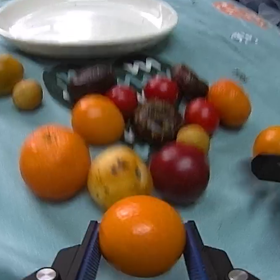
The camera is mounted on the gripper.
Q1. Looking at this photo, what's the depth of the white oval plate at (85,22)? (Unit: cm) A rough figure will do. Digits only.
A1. 33

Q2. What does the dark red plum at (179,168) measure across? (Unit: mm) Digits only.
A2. 36

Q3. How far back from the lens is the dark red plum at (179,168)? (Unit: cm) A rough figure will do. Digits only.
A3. 15

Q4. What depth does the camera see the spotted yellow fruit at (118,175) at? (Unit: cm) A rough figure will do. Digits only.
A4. 14

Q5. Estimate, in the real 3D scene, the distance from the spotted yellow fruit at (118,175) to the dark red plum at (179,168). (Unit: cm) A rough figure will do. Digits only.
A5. 4

